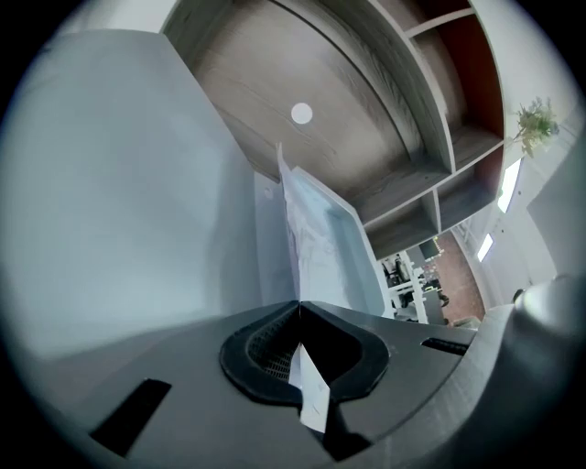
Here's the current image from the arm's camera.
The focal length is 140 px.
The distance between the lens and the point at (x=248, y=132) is 28.6 cm.
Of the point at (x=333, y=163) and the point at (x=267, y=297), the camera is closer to the point at (x=267, y=297).
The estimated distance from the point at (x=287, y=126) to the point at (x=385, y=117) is 24.7 cm.
